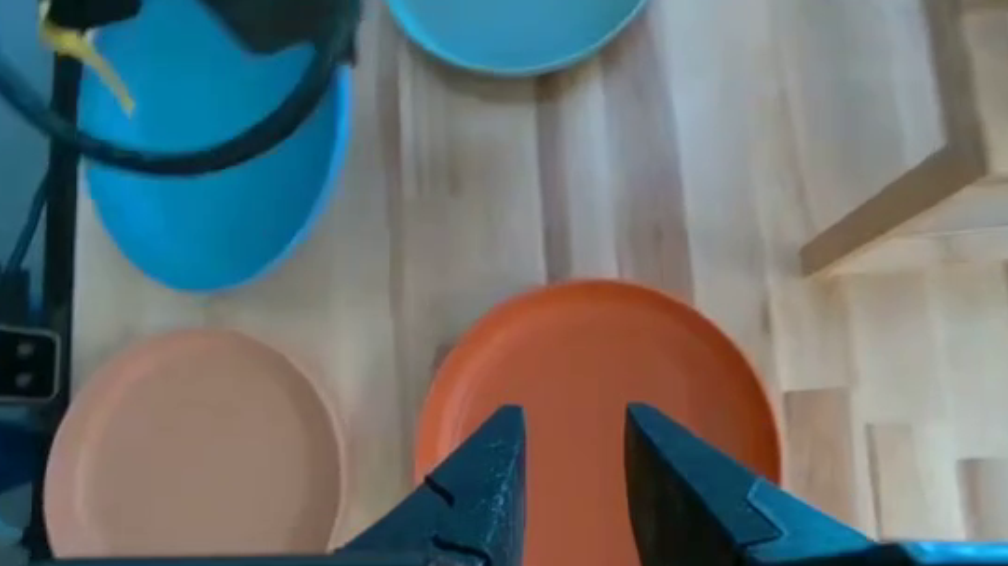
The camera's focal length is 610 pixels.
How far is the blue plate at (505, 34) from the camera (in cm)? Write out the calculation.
Physical span ≈ 13.5 cm
Edges: (407, 33), (619, 33)
Span in the image = 619 - 407 = 212 px
Distance = focal length · physical span / span in the image = 610 · 13.5 / 212 = 38.8 cm
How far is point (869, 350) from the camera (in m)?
0.351
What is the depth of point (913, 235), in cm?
35.3
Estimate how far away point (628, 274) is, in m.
0.370
